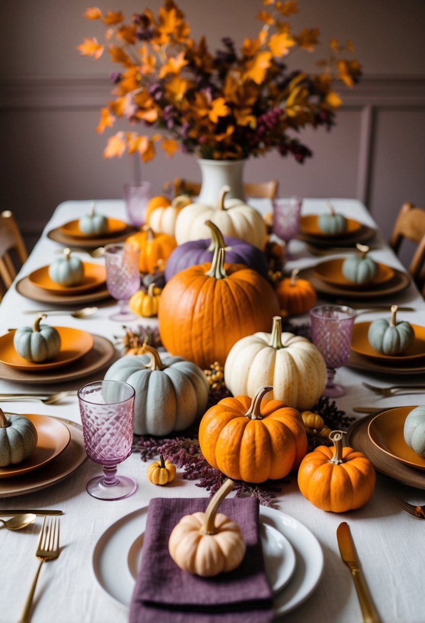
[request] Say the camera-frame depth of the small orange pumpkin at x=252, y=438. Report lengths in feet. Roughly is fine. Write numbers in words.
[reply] Five feet.
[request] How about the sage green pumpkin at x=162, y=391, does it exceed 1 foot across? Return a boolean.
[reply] False
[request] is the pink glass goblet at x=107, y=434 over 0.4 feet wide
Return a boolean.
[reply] False
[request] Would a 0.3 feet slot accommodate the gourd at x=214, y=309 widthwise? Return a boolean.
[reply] False
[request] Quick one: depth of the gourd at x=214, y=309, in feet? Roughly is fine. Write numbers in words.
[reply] Six feet.
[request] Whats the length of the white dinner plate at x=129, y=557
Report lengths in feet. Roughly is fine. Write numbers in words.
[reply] One foot.
